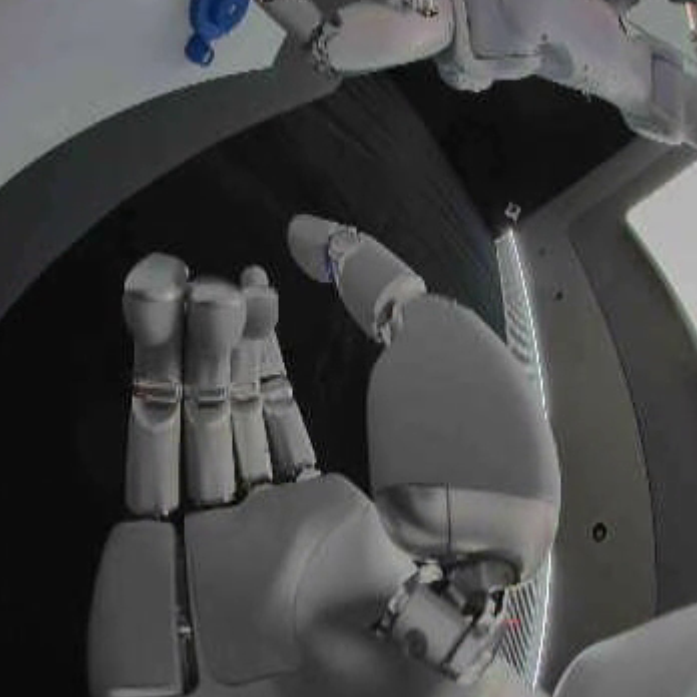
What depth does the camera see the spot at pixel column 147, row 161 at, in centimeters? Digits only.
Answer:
21.8
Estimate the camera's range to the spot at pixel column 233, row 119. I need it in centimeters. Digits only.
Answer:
32.9
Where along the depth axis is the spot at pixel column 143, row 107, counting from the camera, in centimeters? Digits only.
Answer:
15.9
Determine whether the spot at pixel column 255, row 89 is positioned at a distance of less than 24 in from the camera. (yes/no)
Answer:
yes
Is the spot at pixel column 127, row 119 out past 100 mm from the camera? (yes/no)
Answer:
yes
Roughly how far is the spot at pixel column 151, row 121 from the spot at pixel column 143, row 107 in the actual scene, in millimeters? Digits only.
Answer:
24
